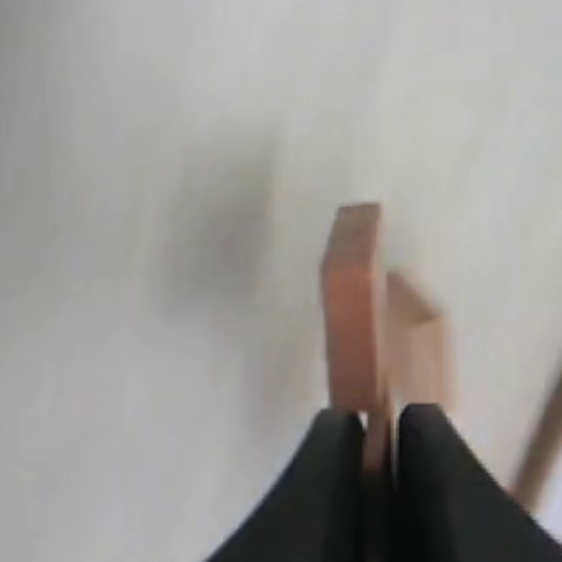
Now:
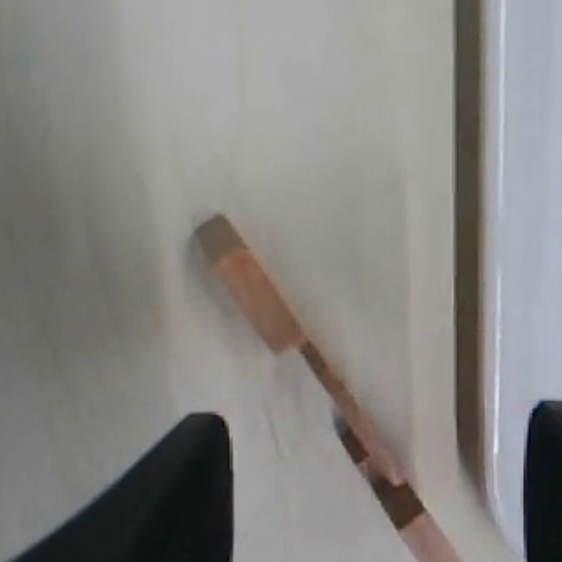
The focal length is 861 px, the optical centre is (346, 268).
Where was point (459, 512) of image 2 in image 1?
out of view
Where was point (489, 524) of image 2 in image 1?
out of view
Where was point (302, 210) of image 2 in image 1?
[452, 290]
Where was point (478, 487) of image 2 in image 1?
out of view
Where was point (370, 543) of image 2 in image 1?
out of view
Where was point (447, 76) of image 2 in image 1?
out of view
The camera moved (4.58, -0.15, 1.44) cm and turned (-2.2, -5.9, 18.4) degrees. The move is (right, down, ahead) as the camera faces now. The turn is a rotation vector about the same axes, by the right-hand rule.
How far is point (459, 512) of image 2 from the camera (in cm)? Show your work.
In image 1: out of view, so can't triangulate
Estimated depth ≈ 18.1 cm
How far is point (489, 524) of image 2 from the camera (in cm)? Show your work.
In image 1: out of view, so can't triangulate
Estimated depth ≈ 18.4 cm
